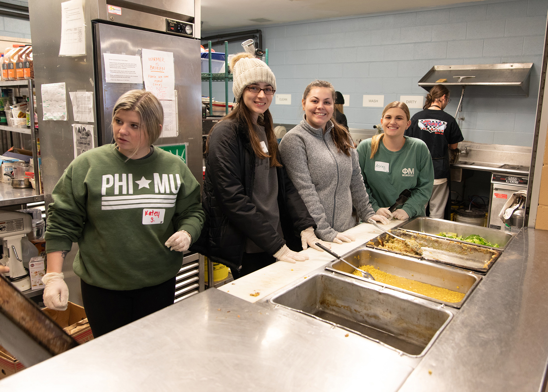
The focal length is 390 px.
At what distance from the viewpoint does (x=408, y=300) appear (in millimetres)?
1310

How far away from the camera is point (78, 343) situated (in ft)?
3.52

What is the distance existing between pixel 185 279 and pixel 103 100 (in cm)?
140

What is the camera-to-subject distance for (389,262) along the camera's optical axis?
1.79 m

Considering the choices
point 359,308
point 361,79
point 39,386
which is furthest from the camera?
point 361,79

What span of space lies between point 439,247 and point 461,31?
4.29 m

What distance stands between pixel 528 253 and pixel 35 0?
303 centimetres

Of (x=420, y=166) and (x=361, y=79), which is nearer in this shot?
(x=420, y=166)

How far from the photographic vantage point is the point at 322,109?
207 cm

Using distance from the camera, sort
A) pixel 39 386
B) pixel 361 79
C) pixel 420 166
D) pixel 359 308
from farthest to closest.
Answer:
pixel 361 79, pixel 420 166, pixel 359 308, pixel 39 386

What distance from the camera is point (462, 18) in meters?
5.11

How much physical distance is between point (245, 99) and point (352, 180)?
894 mm

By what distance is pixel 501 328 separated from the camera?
1123mm

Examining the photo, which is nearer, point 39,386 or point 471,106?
point 39,386

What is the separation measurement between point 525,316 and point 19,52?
3.41m

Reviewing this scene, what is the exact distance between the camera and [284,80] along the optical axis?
6906 millimetres

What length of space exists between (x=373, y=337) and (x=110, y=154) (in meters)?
1.24

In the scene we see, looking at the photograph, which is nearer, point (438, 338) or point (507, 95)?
point (438, 338)

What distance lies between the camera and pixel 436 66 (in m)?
5.31

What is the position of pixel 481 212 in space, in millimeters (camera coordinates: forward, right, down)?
(4926, 2615, 206)

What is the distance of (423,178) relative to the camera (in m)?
2.55

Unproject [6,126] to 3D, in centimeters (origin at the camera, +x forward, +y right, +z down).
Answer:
(315, -216, -56)

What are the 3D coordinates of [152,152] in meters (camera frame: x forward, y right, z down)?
(1.65, -0.51, -0.18)
